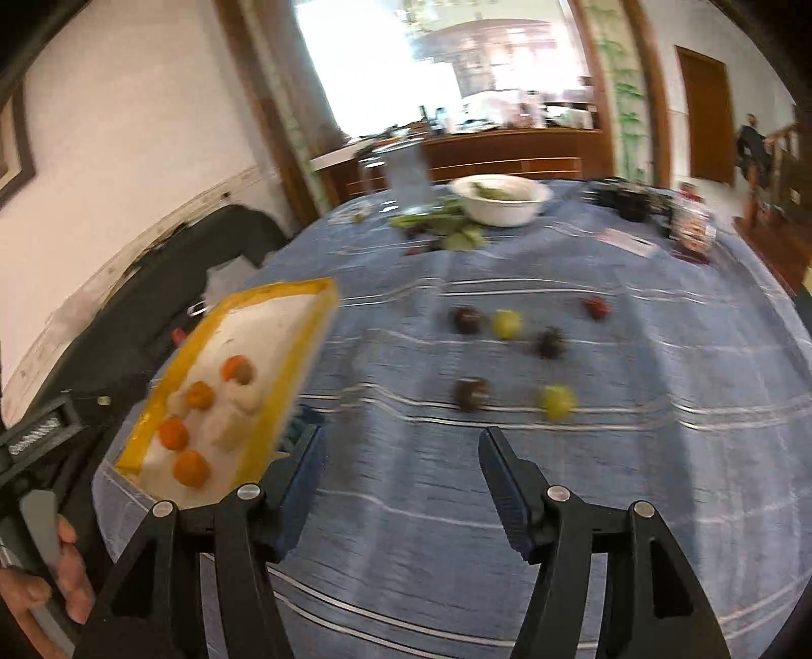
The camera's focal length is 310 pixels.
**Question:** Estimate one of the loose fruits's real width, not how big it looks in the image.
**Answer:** Roughly 0.025 m.

